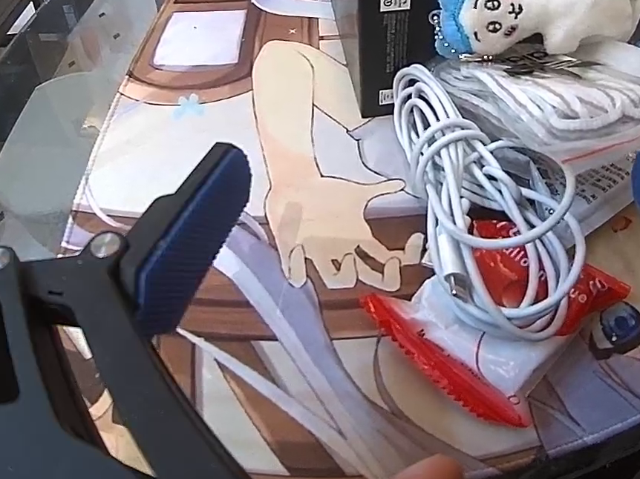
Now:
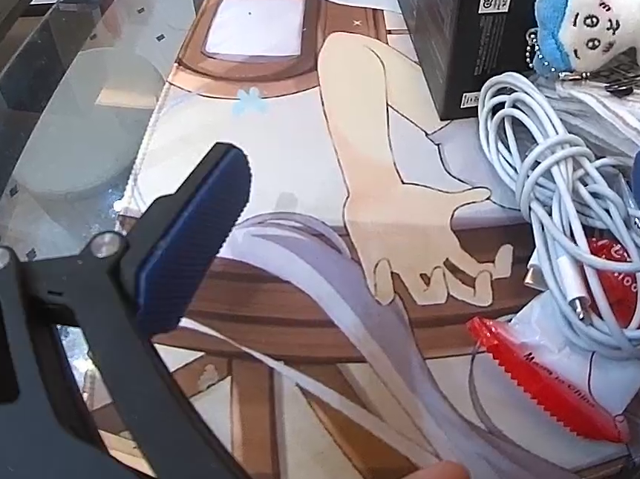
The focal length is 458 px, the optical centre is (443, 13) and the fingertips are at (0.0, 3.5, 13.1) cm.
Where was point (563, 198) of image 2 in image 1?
[447, 178]
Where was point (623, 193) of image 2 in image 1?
[529, 177]
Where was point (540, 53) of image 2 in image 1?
[441, 33]
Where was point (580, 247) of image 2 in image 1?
[458, 224]
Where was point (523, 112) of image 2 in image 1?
[424, 100]
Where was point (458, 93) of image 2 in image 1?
[375, 91]
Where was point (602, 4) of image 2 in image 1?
out of view
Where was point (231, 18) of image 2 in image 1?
[178, 33]
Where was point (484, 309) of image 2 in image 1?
[391, 293]
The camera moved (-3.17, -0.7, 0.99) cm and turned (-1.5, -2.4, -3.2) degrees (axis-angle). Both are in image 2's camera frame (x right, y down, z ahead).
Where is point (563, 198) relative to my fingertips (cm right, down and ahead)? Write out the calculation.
Same point in image 1: (447, 178)
Lens distortion: too large to triangulate
Estimated depth ~ 12.5 cm
Right of the camera ~ 3.6 cm
Down from the camera ~ 5.5 cm
From the fingertips = (right, down, depth) - fingertips = (3.6, 5.5, 12.5) - (0.0, 3.5, 13.1) = (3.6, 2.0, -0.6) cm
Between the fingers? maybe
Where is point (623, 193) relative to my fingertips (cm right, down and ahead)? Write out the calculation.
Same point in image 1: (529, 177)
Lens distortion: too large to triangulate
Estimated depth ~ 13.3 cm
Right of the camera ~ 5.9 cm
Down from the camera ~ 5.9 cm
From the fingertips = (right, down, depth) - fingertips = (5.9, 5.9, 13.3) - (0.0, 3.5, 13.1) = (5.9, 2.4, 0.2) cm
Between the fingers? no
